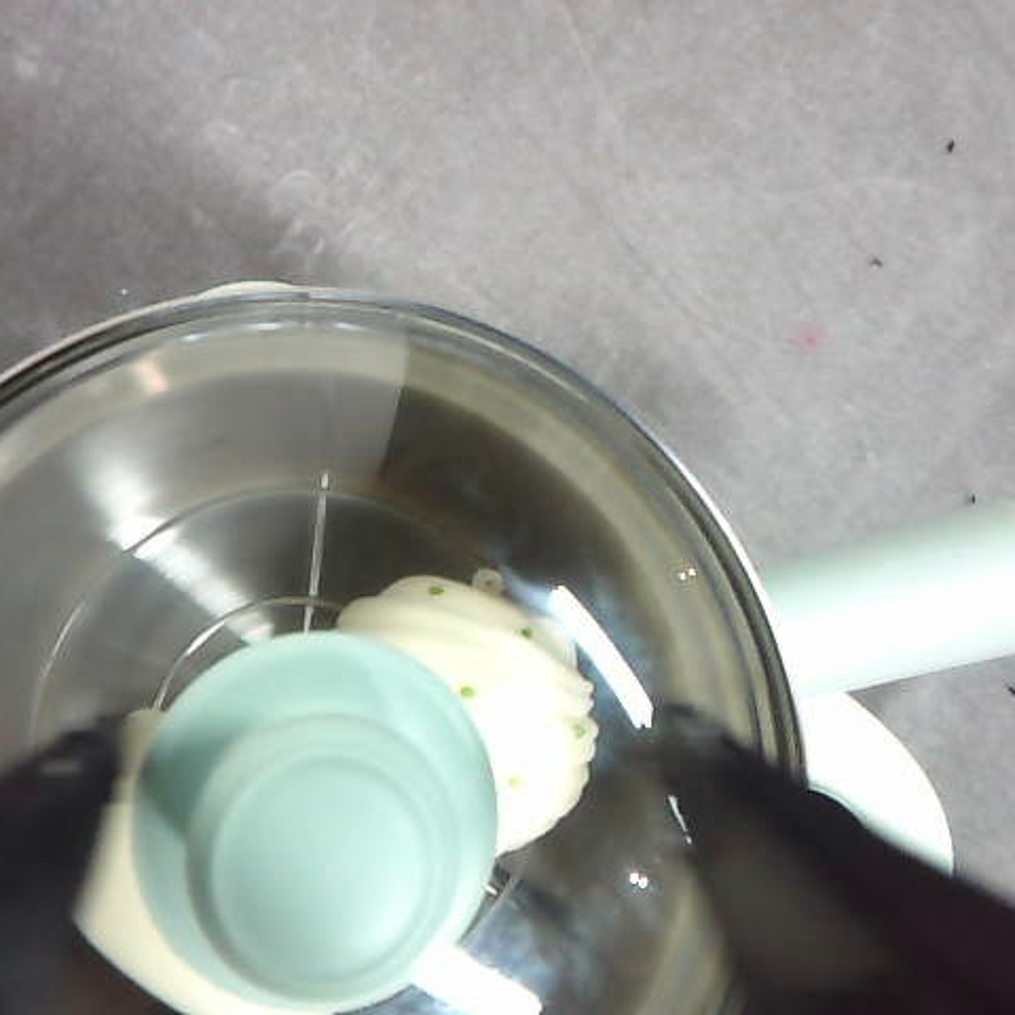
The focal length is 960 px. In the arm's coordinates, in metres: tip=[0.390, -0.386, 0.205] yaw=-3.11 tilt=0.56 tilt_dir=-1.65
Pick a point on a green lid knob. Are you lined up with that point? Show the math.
Green lid knob: pixel (316, 813)
Going straight down, the gripper lands at: (400, 739)
Error right in the image ≈ -0.010 m
Error up in the image ≈ -0.007 m
Image right, in the arm's axes = (cos(yaw), sin(yaw)) = (cos(-3.11), sin(-3.11)) = (-1.000, -0.032)
Image up, in the arm's axes = (-sin(yaw), cos(yaw)) = (0.032, -1.000)
Move = error right * image right + error up * image up = -0.010 * (-1.000, -0.032) + (-0.007) * (0.032, -1.000) = (0.010, 0.007) m
Target = tip + move = (0.390, -0.386) + (0.010, 0.007) = (0.400, -0.379) m
Length of the move = sqrt(0.010^2 + 0.007^2) = 0.012 m
Lined up (within 0.02 m)? 0.012 < 0.02, so yes
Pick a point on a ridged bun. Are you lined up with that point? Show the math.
Ridged bun: pixel (514, 686)
Going straight down, the gripper lands at: (400, 739)
Error right in the image ≈ 0.023 m
Error up in the image ≈ 0.007 m
Image right, in the arm's axes = (cos(yaw), sin(yaw)) = (cos(-3.11), sin(-3.11)) = (-1.000, -0.032)
Image up, in the arm's axes = (-sin(yaw), cos(yaw)) = (0.032, -1.000)
Move = error right * image right + error up * image up = 0.023 * (-1.000, -0.032) + 0.007 * (0.032, -1.000) = (-0.023, -0.008) m
Target = tip + move = (0.390, -0.386) + (-0.023, -0.008) = (0.367, -0.394) m
Length of the move = sqrt((-0.023)^2 + (-0.008)^2) = 0.024 m
Lined up (within 0.02 m)? 0.024 >= 0.02, so no
